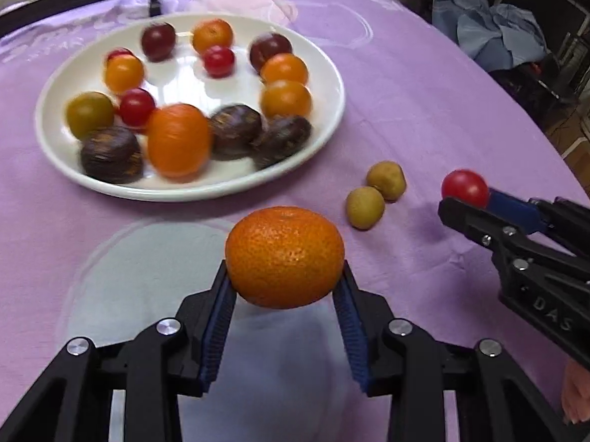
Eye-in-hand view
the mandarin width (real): 4.1 centimetres
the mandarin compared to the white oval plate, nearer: The mandarin
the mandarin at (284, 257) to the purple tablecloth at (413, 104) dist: 25.0 centimetres
